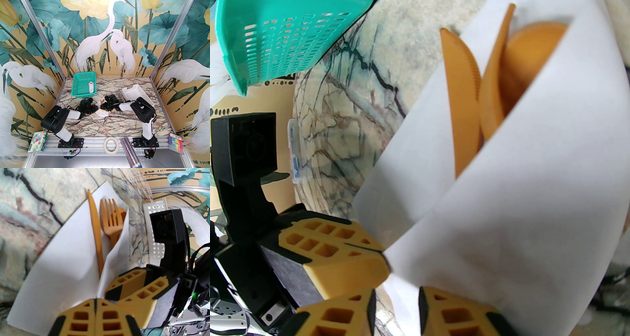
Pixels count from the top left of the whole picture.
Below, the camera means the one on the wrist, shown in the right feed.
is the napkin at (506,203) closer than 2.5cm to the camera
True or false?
False.

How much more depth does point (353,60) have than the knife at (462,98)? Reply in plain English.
By about 8.5cm.

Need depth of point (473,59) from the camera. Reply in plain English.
Somewhere near 7.1cm.

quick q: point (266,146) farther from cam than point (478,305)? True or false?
True.

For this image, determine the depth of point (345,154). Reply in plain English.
18.6cm, roughly.

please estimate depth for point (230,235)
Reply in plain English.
Approximately 10.3cm.

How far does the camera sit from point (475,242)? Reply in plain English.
6.6cm or so.

